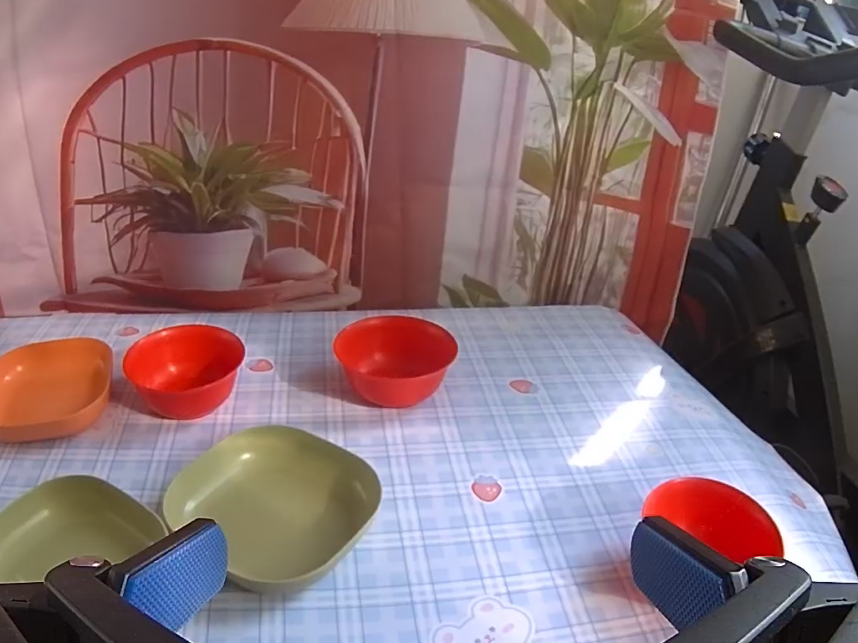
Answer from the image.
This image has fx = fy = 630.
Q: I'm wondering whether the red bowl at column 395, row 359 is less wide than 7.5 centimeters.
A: No.
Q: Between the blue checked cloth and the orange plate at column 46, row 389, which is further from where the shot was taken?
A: The orange plate.
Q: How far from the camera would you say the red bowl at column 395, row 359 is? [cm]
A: About 64.1 centimeters.
